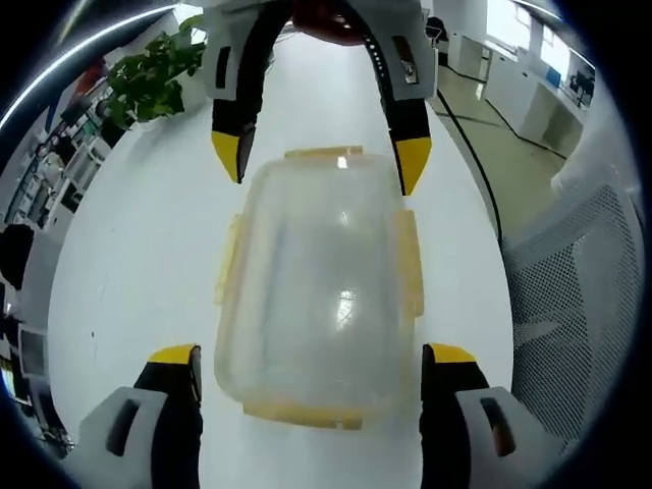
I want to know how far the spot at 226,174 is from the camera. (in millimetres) 274 mm
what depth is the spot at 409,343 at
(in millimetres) 155 mm
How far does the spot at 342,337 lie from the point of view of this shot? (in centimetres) 17 cm
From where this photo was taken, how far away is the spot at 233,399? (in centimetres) 15 cm
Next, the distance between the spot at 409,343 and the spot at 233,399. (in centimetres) 17 cm
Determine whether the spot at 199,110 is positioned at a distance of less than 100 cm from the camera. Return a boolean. True
